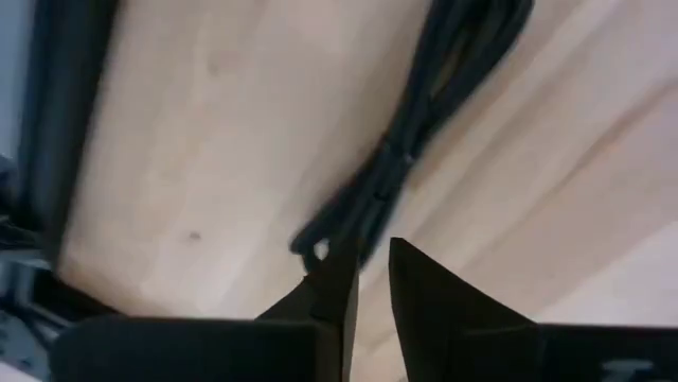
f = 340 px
Can you measure the spot at pixel 190,194 to the spot at pixel 338,237, in inches? A rough figure will do.

approximately 3 in

How far from the camera would you say the spot at pixel 338,237 is, in inches? A rough figure will do.

approximately 6 in

checking depth order, the spot at pixel 396,311 or the spot at pixel 190,194 nearer the camera?

the spot at pixel 396,311

Which is nearer in depth, the spot at pixel 167,50 or the spot at pixel 316,275?

the spot at pixel 316,275

From the viewpoint of this shot, is the spot at pixel 280,154 under 4 in away? True or false?

false

In this picture, how far from the camera is the spot at pixel 272,294, in inches? A rough figure will do.

approximately 7 in

